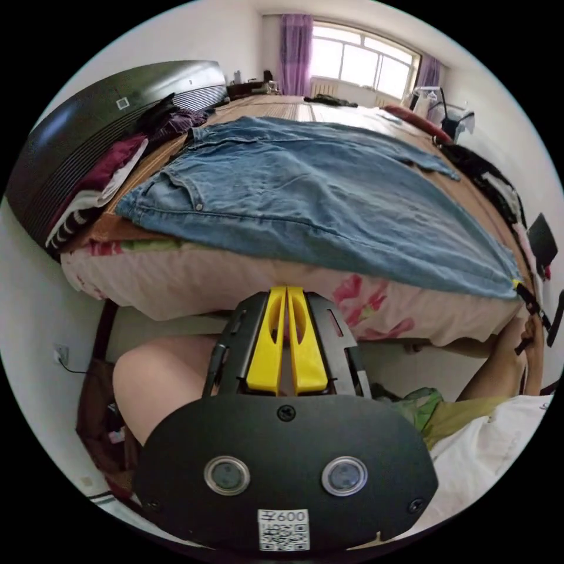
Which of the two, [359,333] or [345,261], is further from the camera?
[359,333]

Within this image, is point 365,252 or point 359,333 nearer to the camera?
point 365,252

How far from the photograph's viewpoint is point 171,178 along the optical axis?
0.908 feet

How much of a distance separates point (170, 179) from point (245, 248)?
0.275 m

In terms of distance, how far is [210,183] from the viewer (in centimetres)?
28.4

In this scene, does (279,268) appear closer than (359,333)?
Yes

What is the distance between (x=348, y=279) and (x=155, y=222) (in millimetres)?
376

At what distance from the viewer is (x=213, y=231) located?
252mm

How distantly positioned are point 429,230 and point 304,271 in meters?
0.322

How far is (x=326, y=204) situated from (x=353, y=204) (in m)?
0.066

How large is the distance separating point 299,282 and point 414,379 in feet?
4.253

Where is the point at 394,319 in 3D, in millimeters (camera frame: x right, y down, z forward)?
(233, 68, 305)

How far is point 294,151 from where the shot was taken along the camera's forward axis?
0.387 m

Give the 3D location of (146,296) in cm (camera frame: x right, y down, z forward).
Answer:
(-35.5, 2.4, 33.7)

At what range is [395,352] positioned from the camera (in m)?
0.971

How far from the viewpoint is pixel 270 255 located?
257mm

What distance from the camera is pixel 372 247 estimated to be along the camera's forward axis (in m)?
0.249

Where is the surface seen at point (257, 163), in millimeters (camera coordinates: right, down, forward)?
(-70, -305, 340)

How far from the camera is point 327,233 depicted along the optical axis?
0.814 ft

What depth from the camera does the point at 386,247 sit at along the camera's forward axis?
9.90 inches

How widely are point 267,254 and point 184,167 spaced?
0.310 meters
